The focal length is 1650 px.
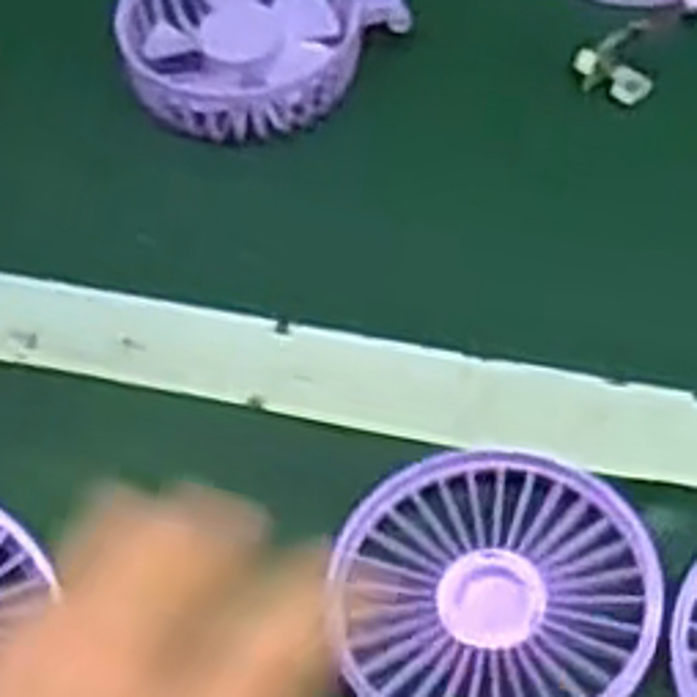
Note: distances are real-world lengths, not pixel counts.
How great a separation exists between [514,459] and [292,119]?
0.186 metres

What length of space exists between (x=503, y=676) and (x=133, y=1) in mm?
306

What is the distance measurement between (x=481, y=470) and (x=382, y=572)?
0.135ft

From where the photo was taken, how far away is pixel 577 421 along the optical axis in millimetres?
506

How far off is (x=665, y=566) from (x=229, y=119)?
24.4 centimetres

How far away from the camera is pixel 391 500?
471 millimetres

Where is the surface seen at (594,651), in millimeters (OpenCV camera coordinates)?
(64, 80, 438)

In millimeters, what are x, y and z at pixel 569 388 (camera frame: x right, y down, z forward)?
(68, 12, 516)

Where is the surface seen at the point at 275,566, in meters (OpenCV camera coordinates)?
(-0.017, 0.050, 0.376)

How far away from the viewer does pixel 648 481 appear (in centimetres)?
48.5

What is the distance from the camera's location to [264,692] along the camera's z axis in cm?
34.7

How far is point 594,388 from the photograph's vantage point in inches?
20.31

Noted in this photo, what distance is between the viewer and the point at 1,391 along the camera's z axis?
520mm

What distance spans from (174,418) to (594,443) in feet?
0.420

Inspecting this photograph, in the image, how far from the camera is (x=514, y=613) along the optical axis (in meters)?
0.447

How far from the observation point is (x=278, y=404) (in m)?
0.513

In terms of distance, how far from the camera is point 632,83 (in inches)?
24.09

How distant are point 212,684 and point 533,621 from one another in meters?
0.127
